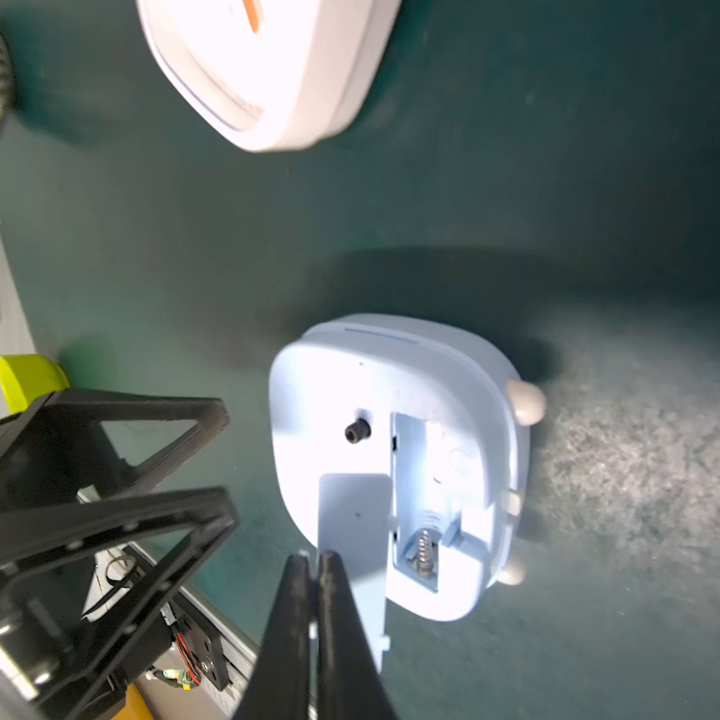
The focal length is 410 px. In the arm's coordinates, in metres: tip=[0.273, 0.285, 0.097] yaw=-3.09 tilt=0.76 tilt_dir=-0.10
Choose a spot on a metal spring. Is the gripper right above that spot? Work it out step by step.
Metal spring: pixel (425, 553)
Where the gripper would land: (416, 475)
Error right in the image: about 0.006 m
Error up in the image: about -0.026 m
Image right, in the arm's axes = (cos(yaw), sin(yaw)) = (cos(-3.09), sin(-3.09)) = (-0.999, -0.052)
Image up, in the arm's axes = (-sin(yaw), cos(yaw)) = (0.052, -0.999)
Move = error right * image right + error up * image up = 0.006 * (-0.999, -0.052) + (-0.026) * (0.052, -0.999) = (-0.007, 0.026) m
New position = tip + move = (0.273, 0.285) + (-0.007, 0.026) = (0.266, 0.311) m
Length of the move = sqrt((-0.007)^2 + 0.026^2) = 0.027 m
Lined up (within 0.02 m)? 0.027 >= 0.02, so no
